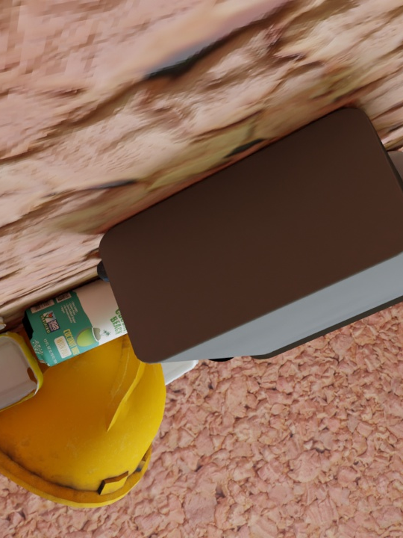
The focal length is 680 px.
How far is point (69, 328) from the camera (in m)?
0.585
